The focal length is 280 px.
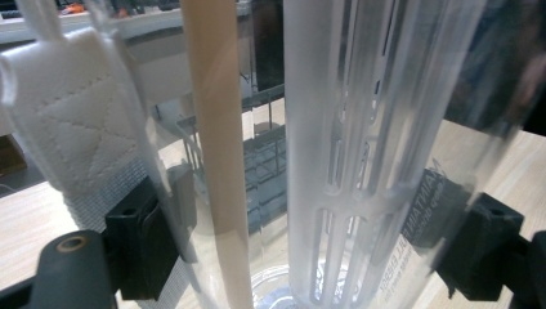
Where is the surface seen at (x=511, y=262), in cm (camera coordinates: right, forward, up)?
(5.6, 6.5, -2.5)

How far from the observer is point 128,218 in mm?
65

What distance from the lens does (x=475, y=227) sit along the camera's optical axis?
68 millimetres

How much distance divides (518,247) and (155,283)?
0.294ft

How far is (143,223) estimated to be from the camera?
0.067 m

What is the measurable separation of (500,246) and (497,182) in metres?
0.367

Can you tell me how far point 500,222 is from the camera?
0.210 ft

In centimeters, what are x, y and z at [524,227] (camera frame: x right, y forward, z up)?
(26.5, 29.2, -7.6)

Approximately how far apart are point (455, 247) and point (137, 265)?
82mm

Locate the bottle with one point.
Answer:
[359,129]

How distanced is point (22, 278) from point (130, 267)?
296mm

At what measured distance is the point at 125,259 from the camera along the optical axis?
0.222ft

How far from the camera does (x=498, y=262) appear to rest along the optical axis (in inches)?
2.65

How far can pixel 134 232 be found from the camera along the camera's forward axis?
65 millimetres

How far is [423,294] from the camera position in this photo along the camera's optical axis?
237mm
